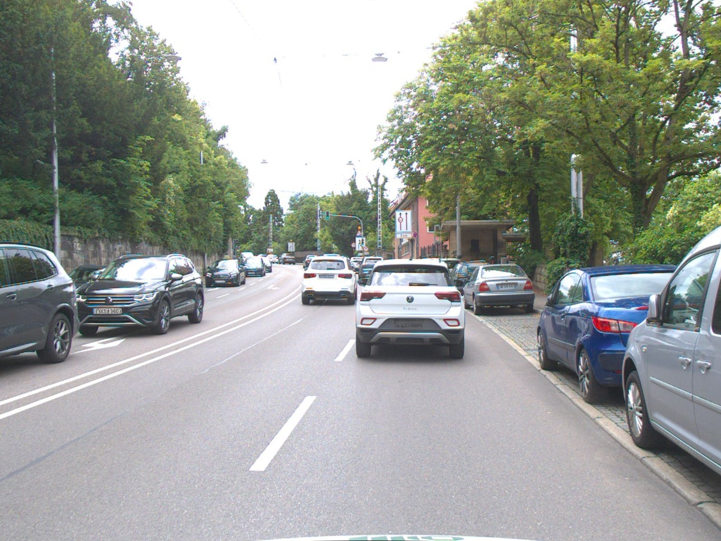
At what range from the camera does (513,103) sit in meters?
17.1

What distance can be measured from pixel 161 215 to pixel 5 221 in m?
15.9

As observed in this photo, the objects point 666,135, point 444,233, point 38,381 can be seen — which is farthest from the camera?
point 444,233

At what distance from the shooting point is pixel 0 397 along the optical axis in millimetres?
8350

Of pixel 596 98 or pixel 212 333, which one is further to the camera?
pixel 596 98

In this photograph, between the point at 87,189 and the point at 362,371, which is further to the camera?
the point at 87,189

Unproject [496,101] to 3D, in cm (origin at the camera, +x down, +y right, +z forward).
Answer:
(-396, 335, 1788)

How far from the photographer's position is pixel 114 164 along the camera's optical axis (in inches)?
1244

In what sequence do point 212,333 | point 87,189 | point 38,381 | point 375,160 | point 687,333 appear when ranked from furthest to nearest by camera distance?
point 375,160 > point 87,189 > point 212,333 > point 38,381 > point 687,333

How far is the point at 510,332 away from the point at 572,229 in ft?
33.8

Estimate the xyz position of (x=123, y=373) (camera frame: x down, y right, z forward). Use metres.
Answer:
(1.36, -3.28, 10.12)

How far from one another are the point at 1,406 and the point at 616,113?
635 inches

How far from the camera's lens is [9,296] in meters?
9.77

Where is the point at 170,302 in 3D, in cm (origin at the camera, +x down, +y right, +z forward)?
(68, -417, 1604)

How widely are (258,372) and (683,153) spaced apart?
1404 centimetres

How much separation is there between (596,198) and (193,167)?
80.3ft

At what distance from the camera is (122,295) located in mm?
14932

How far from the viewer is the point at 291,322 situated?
59.5ft

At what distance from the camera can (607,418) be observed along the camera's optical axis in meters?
7.19

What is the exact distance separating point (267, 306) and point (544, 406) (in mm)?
17216

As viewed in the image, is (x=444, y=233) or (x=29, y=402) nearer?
(x=29, y=402)

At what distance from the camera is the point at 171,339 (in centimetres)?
1451

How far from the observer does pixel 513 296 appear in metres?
20.2
